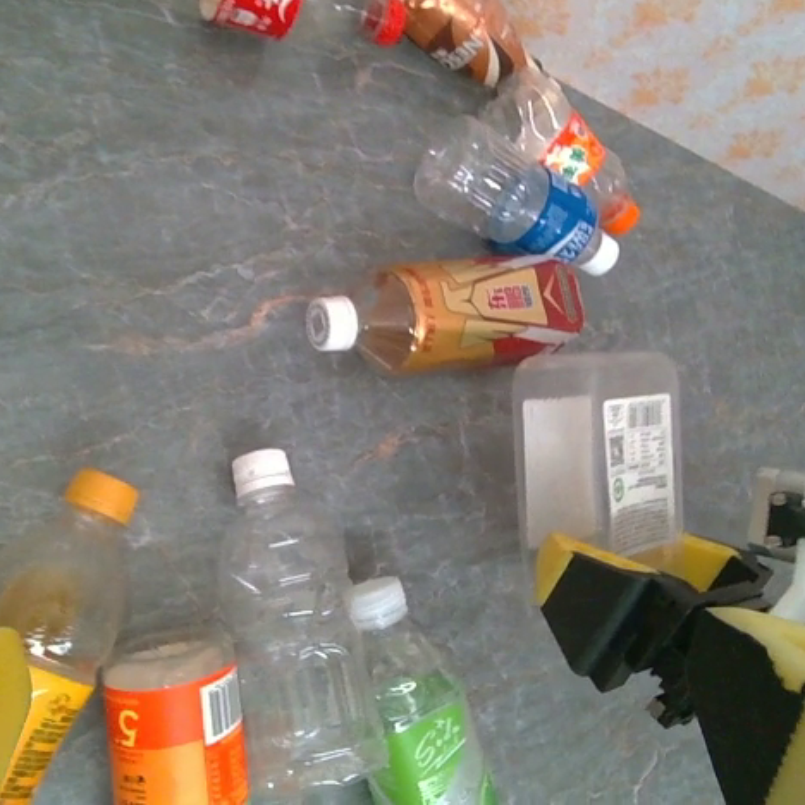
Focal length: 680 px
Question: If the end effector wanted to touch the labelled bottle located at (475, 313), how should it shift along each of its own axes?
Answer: 7.0 centimetres to the right, 5.8 centimetres down, 30.7 centimetres forward

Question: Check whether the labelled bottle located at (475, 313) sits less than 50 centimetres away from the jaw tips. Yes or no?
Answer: yes

